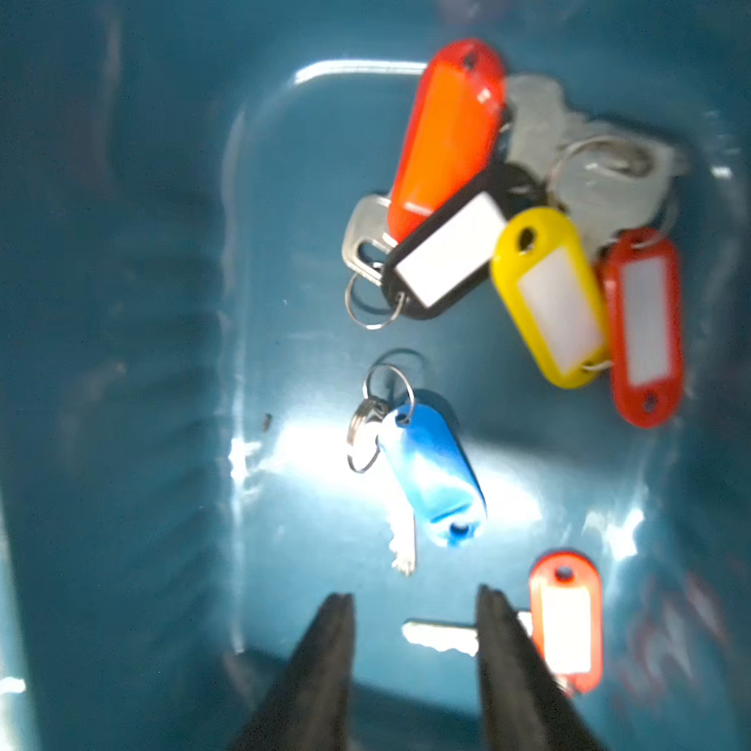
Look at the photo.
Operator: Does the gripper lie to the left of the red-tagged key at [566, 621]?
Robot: Yep.
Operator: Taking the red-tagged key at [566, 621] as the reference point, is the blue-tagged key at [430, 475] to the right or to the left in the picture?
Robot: Left.
